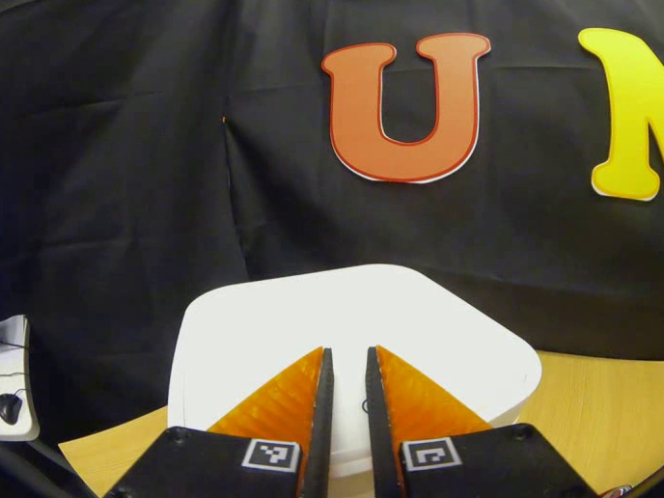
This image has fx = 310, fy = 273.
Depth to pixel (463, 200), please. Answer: 42.0 cm
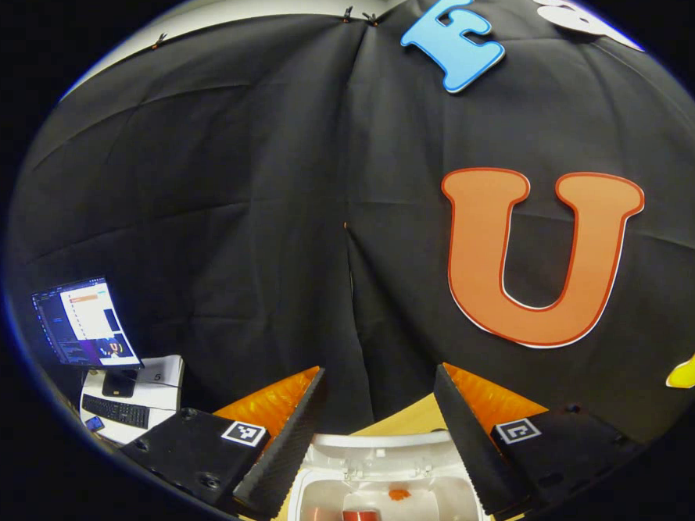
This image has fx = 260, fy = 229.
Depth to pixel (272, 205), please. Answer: 56.8 cm
